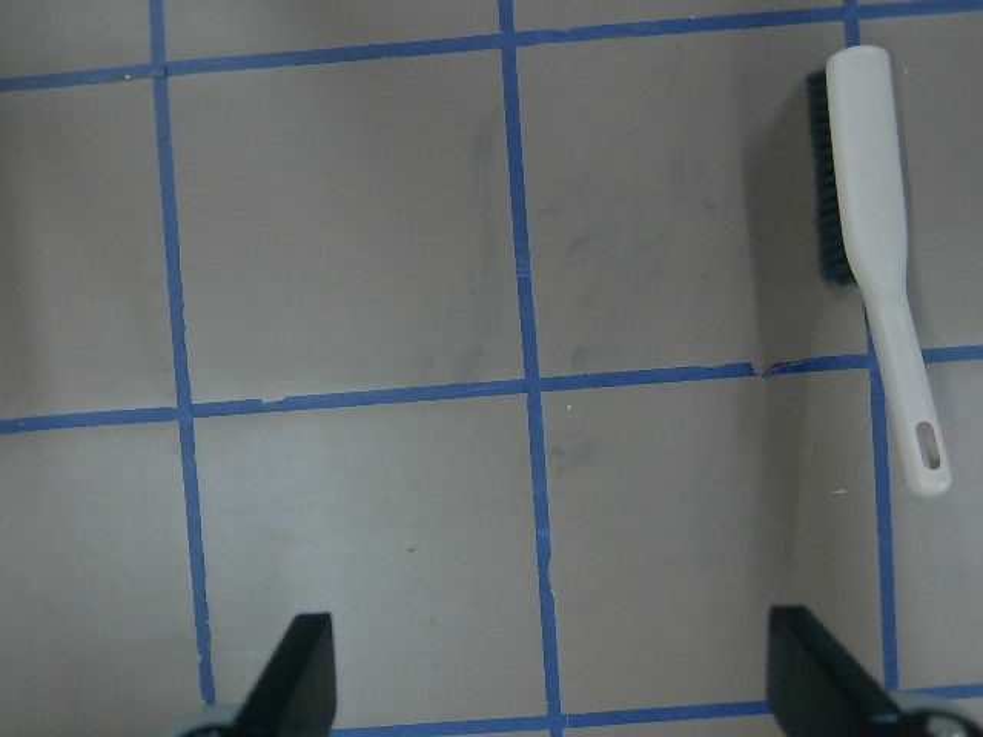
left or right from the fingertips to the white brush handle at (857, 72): right
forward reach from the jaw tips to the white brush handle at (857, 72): 30.4 centimetres
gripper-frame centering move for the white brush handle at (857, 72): right by 21.5 centimetres, up by 21.7 centimetres
